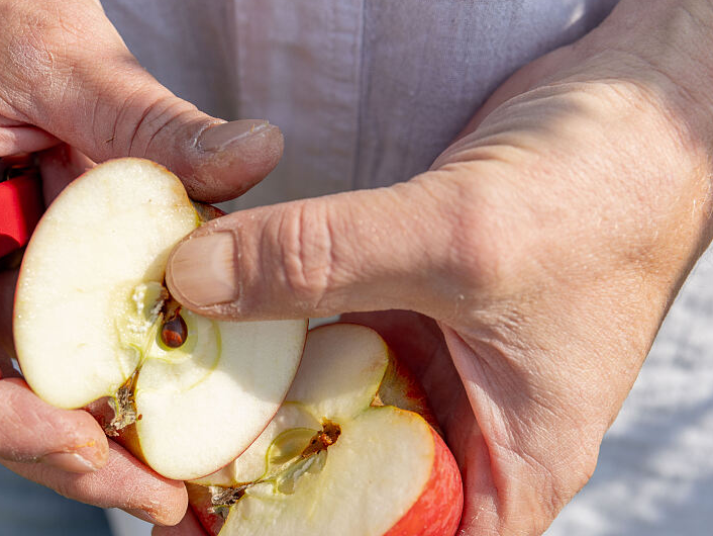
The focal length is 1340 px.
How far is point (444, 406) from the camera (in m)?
0.310
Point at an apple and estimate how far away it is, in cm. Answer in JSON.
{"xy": [142, 328], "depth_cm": 29.3}
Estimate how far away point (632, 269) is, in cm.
27.1
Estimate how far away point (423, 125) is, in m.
0.308
